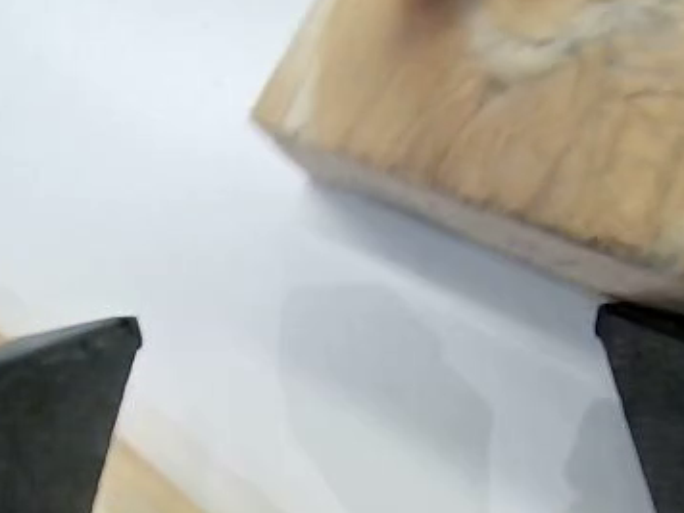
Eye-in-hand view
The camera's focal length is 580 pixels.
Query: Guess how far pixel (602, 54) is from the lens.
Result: It's roughly 8.6 centimeters from the lens.
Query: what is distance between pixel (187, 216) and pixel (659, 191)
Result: About 11.4 centimeters apart.
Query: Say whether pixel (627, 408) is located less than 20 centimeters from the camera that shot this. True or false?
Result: true
